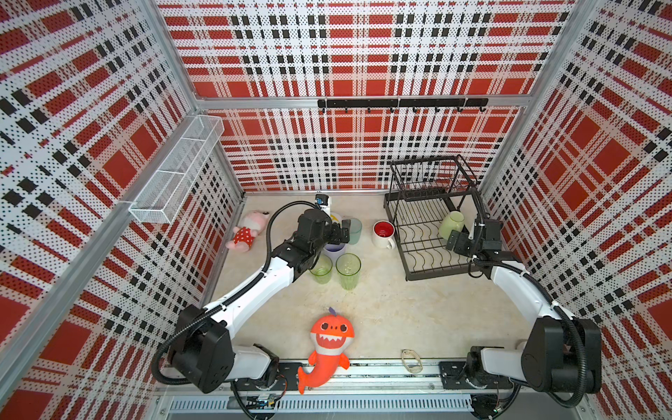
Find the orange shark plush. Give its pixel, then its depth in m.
(330, 335), 0.755 m
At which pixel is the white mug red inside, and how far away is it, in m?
(384, 231), 1.066 m
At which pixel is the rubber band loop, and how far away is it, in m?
(414, 370), 0.744 m
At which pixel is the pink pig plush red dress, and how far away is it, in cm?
(244, 235), 100.3 cm
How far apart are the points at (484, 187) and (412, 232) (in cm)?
45.7
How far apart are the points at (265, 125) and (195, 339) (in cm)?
79.7
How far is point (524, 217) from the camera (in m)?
0.994
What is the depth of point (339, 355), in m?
0.734
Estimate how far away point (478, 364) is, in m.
0.659
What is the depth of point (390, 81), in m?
0.876
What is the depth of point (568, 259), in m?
0.784
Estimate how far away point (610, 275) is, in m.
0.660
